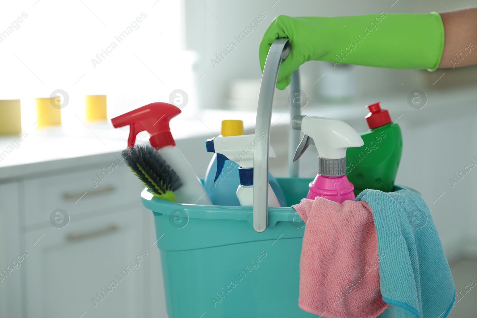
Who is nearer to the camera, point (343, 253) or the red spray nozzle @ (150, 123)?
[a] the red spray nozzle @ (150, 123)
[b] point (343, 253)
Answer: [b] point (343, 253)
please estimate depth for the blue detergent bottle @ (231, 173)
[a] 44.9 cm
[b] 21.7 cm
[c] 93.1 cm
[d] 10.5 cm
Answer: [c] 93.1 cm
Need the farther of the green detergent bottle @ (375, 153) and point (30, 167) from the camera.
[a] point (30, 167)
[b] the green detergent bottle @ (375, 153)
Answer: [a] point (30, 167)
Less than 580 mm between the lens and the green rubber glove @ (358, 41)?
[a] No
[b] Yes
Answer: [a] No
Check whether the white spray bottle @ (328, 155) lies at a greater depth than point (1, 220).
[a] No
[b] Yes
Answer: [a] No
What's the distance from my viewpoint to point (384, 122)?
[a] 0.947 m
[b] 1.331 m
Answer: [a] 0.947 m
